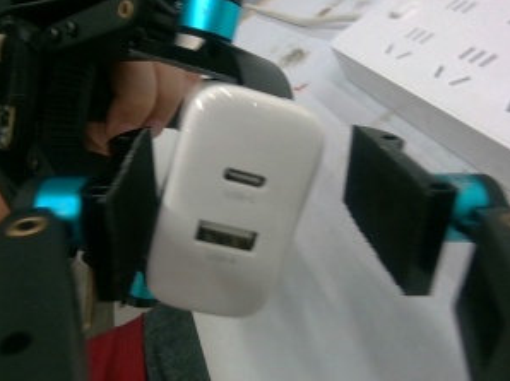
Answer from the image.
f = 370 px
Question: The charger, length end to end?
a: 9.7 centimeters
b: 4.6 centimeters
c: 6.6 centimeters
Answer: b: 4.6 centimeters

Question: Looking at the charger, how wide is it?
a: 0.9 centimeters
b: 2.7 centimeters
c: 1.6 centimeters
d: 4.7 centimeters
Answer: b: 2.7 centimeters

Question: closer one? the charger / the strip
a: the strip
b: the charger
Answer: b: the charger

